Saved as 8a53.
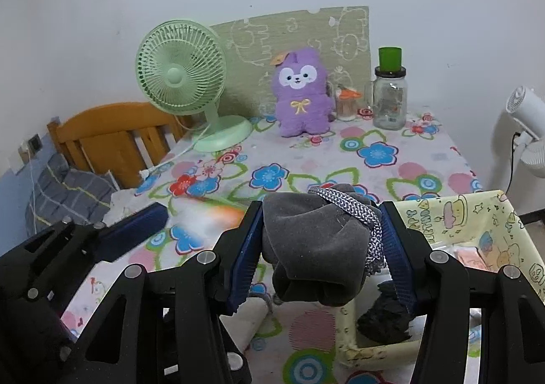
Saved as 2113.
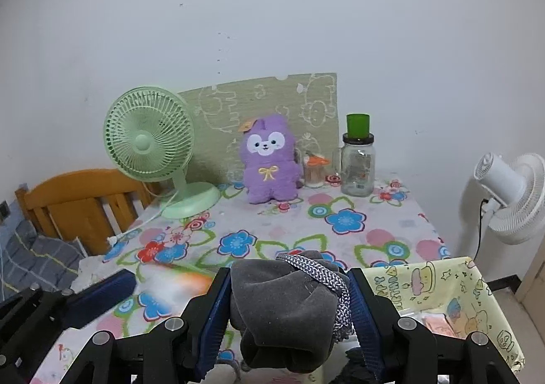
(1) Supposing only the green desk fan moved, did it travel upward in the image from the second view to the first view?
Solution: yes
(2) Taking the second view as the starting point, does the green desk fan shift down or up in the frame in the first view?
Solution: up
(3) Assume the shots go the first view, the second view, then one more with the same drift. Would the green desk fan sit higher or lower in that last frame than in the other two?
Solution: lower
